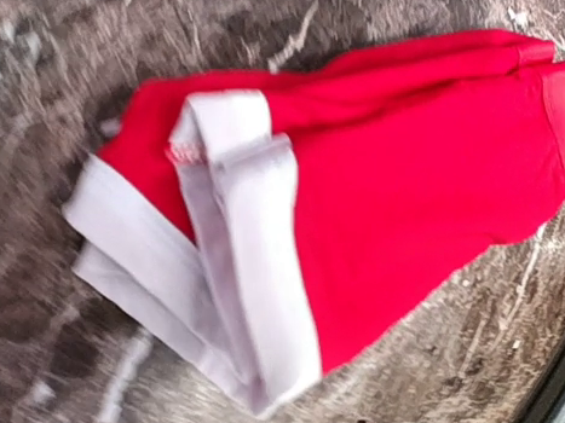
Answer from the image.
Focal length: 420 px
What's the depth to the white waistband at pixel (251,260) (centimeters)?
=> 10.4 cm from the camera.
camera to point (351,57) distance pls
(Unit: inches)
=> It's roughly 5.6 in from the lens.
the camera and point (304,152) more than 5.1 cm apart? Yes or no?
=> yes
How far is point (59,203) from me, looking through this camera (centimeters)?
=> Maybe 12.0 cm.
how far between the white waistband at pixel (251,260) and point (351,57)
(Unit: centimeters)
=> Somewhere around 8.5 cm.
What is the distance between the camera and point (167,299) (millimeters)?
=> It's 115 mm away.
